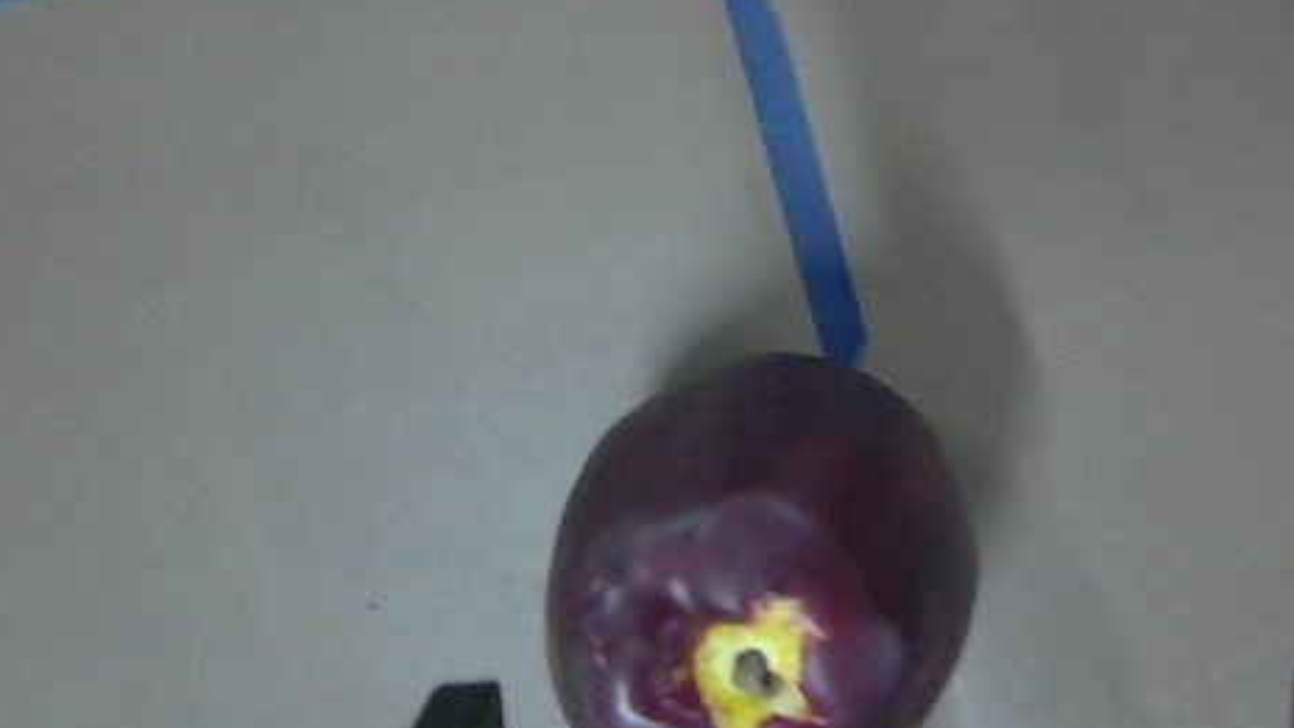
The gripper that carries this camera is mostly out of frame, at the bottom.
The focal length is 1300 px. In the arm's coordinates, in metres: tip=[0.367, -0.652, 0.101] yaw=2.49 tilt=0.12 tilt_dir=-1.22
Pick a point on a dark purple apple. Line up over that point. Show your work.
Dark purple apple: pixel (762, 589)
Where the gripper would land: (900, 581)
Error right in the picture ≈ -0.021 m
Error up in the picture ≈ 0.000 m
Picture right, in the arm's axes = (cos(yaw), sin(yaw)) = (cos(2.49), sin(2.49)) = (-0.795, 0.606)
Picture up, in the arm's axes = (-sin(yaw), cos(yaw)) = (-0.606, -0.795)
Move = error right · picture right + error up · picture up = -0.021 · (-0.795, 0.606) + 0.000 · (-0.606, -0.795) = (0.017, -0.013) m
Target = tip + move = (0.367, -0.652) + (0.017, -0.013) = (0.384, -0.665) m
Distance to move = √(0.017² + (-0.013)²) = 0.021 m
Lined up before moving (within 0.02 m)? 0.021 ≥ 0.02, so no
